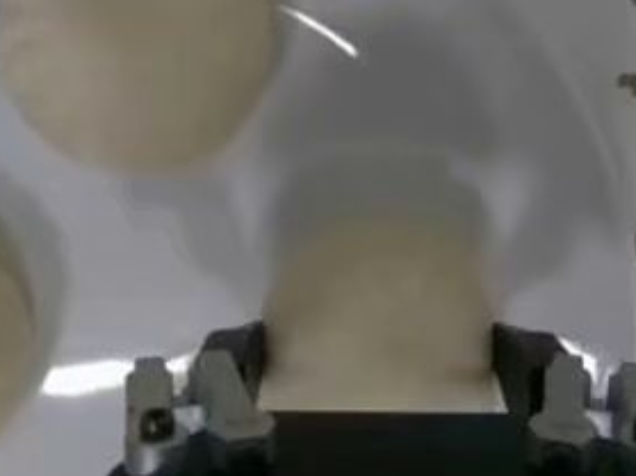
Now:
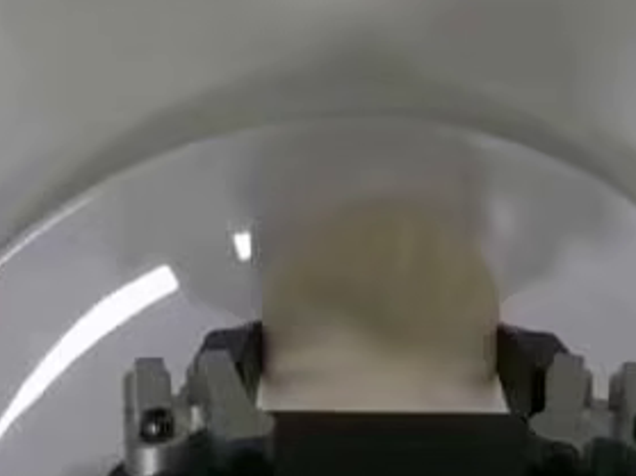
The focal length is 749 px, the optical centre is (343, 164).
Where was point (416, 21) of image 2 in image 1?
out of view
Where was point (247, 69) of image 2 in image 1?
out of view
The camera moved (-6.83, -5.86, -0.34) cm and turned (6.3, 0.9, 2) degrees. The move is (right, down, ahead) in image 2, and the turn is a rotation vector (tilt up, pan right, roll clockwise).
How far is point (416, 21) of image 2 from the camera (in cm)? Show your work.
In image 1: out of view, so can't triangulate
Depth ≈ 25.5 cm
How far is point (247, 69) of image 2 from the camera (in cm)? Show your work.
In image 1: out of view, so can't triangulate
Depth ≈ 24.7 cm
